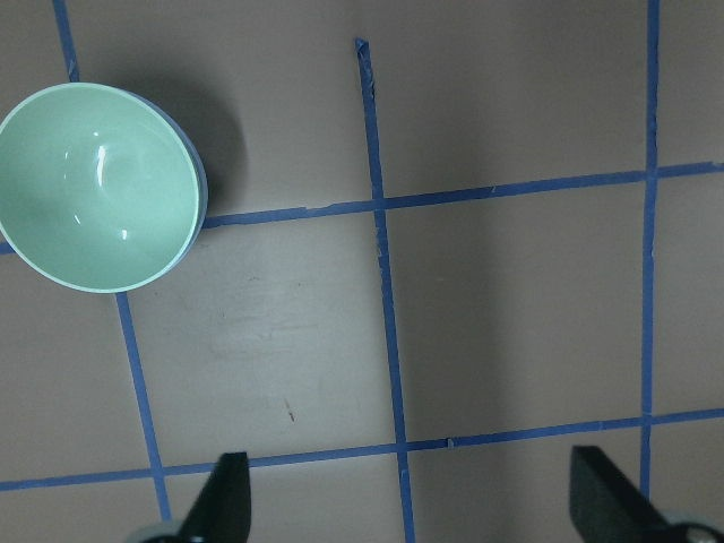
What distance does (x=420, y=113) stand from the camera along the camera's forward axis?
0.447 meters

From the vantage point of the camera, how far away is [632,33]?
435mm

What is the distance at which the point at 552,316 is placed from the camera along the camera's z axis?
19.22 inches

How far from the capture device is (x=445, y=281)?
18.86 inches

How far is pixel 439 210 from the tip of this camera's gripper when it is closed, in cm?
32.9

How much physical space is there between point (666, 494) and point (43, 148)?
0.653m

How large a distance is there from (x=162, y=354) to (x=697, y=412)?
1.696 feet

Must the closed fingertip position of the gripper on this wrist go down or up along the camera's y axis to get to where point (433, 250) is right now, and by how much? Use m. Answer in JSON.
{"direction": "up", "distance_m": 0.078}

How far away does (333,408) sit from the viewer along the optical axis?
1.655 feet

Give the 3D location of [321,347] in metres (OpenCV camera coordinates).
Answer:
(-0.040, 0.069, 0.491)

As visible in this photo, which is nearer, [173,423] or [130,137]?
[130,137]

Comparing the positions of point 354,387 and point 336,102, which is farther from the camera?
point 354,387

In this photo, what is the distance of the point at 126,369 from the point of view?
0.491m

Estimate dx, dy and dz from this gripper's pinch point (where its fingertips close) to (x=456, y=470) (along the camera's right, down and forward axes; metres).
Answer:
(0.078, 0.138, 0.361)

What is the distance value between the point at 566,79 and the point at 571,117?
1.23 inches

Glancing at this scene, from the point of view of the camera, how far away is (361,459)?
51.7 cm

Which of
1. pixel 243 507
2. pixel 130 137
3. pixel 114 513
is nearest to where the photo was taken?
pixel 243 507

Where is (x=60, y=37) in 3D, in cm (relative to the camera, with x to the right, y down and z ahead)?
(-25.0, -19.3, 42.8)

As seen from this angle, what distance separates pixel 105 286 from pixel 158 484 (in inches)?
9.20

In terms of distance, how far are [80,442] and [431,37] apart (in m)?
0.493

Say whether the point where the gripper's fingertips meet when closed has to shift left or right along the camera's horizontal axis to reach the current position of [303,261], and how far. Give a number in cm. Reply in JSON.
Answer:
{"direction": "left", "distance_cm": 6.8}

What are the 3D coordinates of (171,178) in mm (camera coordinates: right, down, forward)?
(-163, -80, 441)

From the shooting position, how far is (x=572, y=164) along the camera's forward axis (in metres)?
0.458

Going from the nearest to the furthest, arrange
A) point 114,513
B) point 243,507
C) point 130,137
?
point 243,507
point 130,137
point 114,513

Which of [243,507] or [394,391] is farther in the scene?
[394,391]

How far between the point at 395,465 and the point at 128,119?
15.49 inches

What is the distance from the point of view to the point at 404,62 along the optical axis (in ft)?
1.436
